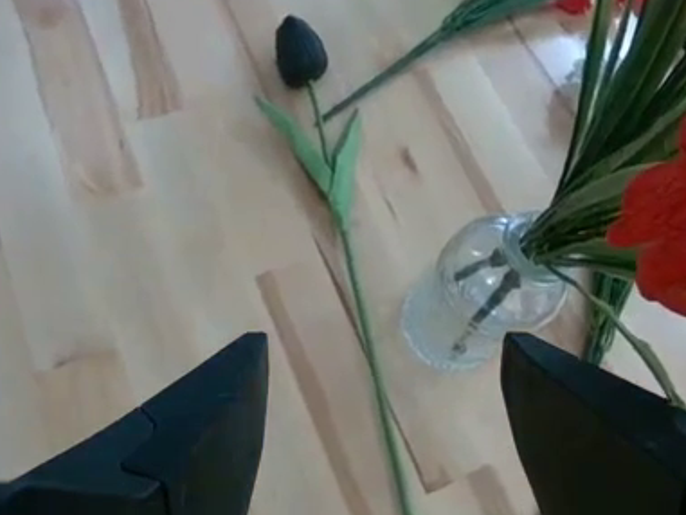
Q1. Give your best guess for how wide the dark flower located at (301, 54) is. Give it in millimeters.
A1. 32

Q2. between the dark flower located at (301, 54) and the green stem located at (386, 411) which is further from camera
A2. dark flower

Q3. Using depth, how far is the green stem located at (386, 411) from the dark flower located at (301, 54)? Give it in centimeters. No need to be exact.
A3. 24

